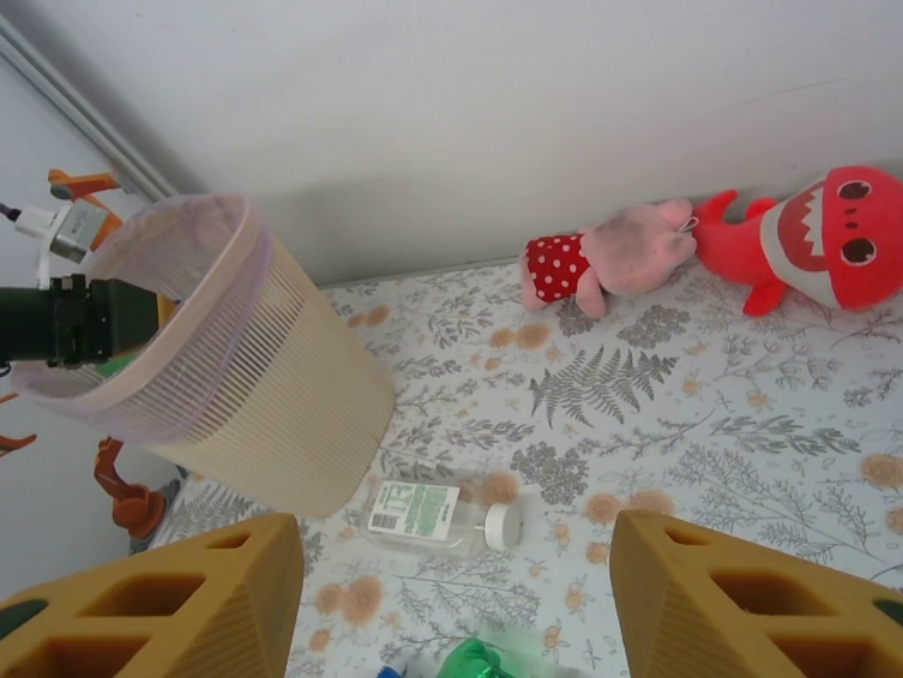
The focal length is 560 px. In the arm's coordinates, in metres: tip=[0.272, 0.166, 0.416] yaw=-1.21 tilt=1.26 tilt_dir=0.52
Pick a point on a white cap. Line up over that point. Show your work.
White cap: at (502, 519)
Where the gripper would land: below the picture
Offset right in the picture ≈ -0.128 m
Offset up in the picture ≈ 0.183 m
Picture right, in the arm's axes = (cos(yaw), sin(yaw)) = (cos(-1.21), sin(-1.21)) = (0.353, -0.936)
Picture up, in the arm's axes = (-sin(yaw), cos(yaw)) = (0.936, 0.353)
Move = offset right × picture right + offset up × picture up = -0.128 × (0.353, -0.936) + 0.183 × (0.936, 0.353) = (0.126, 0.184) m
Target = tip + move = (0.272, 0.166) + (0.126, 0.184) = (0.398, 0.350) m
Length of the move = √(0.126² + 0.184²) = 0.223 m
Lined up to begin with (within 0.02 m)? 0.223 ≥ 0.02, so no
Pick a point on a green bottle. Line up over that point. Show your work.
Green bottle: at (471, 660)
Where the gripper would land: below the picture
Offset right in the picture ≈ -0.160 m
Offset up in the picture ≈ 0.074 m
Picture right, in the arm's axes = (cos(yaw), sin(yaw)) = (cos(-1.21), sin(-1.21)) = (0.353, -0.936)
Picture up, in the arm's axes = (-sin(yaw), cos(yaw)) = (0.936, 0.353)
Move = offset right × picture right + offset up × picture up = -0.160 × (0.353, -0.936) + 0.074 × (0.936, 0.353) = (0.013, 0.176) m
Target = tip + move = (0.272, 0.166) + (0.013, 0.176) = (0.285, 0.342) m
Length of the move = √(0.013² + 0.176²) = 0.176 m
Lined up to begin with (within 0.02 m)? 0.176 ≥ 0.02, so no
